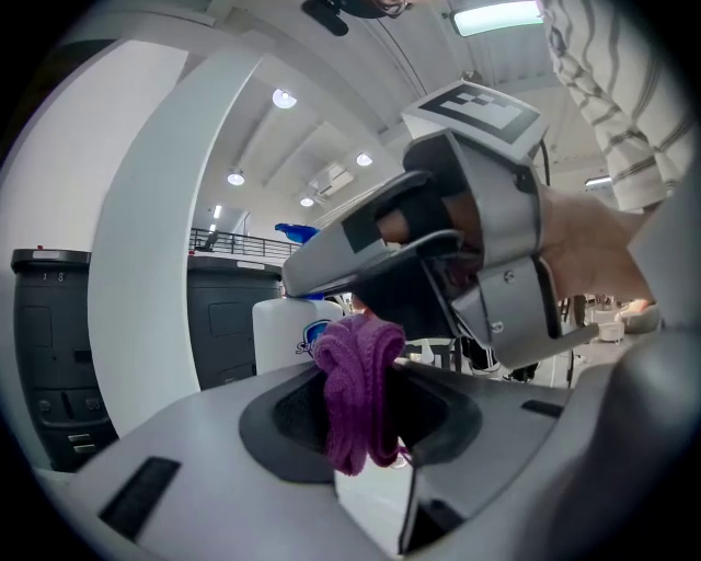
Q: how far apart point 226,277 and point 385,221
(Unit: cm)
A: roughly 70 centimetres
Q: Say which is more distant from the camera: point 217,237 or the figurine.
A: figurine not found
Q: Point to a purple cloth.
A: 358,387
